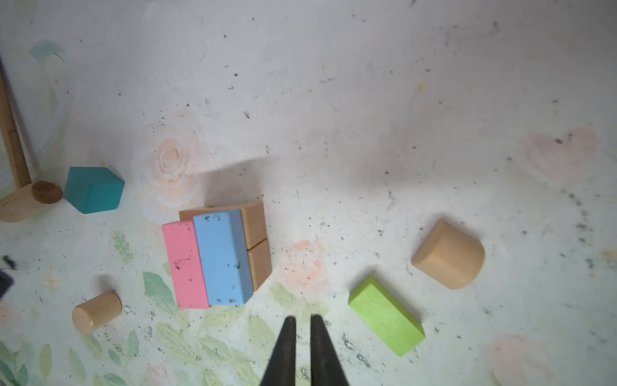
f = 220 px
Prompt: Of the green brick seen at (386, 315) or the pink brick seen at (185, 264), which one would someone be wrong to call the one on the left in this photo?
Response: The green brick.

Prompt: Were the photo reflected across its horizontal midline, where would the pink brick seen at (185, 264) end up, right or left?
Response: Left.

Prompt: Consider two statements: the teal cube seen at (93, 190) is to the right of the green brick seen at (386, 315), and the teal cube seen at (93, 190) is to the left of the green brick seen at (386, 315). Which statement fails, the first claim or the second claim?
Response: The first claim.

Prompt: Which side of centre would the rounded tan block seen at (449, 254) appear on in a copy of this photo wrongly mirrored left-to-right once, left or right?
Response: Left.

